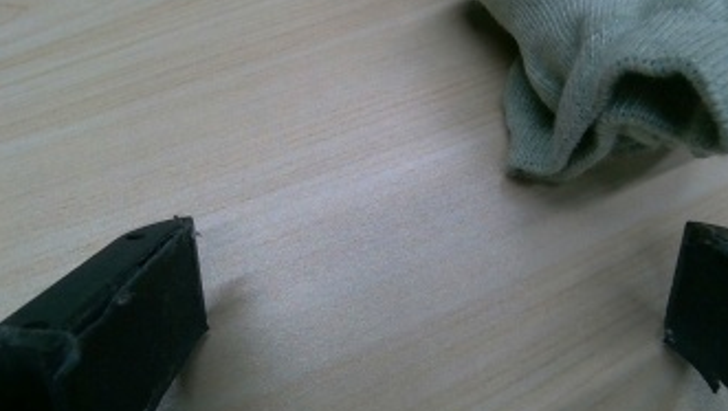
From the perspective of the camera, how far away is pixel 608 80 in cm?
7.8

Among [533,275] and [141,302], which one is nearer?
[141,302]

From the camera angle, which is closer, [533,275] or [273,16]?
[533,275]

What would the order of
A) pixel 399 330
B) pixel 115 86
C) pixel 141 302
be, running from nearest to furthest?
pixel 141 302 < pixel 399 330 < pixel 115 86

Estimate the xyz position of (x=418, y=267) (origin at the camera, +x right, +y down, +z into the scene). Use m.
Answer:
(0.012, 0.013, 0.103)

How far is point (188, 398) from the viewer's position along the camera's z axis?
0.093 meters

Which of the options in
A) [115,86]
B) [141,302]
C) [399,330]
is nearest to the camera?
[141,302]

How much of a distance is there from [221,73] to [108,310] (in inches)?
3.31

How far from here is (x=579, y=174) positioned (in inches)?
4.38

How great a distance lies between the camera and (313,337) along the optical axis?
9.7 cm

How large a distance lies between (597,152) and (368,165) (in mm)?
51

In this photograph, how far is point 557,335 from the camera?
0.310ft

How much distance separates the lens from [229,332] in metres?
0.099

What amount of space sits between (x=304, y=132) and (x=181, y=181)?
3.2cm

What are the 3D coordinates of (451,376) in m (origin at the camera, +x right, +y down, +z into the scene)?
(0.017, 0.034, 0.092)

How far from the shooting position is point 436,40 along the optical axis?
0.133 metres

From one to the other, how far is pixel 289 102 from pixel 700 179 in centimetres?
10.3

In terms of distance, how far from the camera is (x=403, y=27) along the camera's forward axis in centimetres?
13.6

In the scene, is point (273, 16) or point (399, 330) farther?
point (273, 16)

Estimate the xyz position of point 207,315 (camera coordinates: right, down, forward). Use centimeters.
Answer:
(-3.2, 2.3, 10.1)

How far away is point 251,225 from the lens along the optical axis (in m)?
0.110

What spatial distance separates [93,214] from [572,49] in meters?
0.110

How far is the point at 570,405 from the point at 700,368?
0.023 metres
